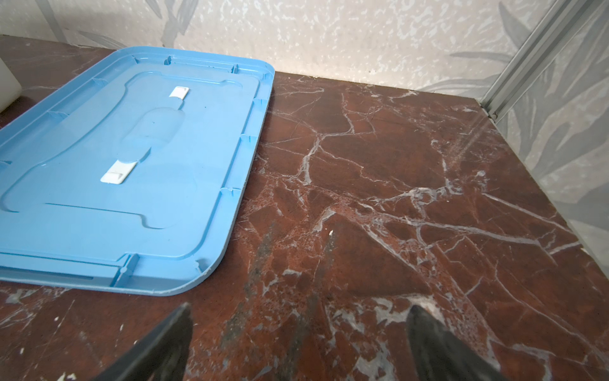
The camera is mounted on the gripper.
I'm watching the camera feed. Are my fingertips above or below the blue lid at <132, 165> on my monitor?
below

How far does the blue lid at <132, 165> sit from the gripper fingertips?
21.5 centimeters

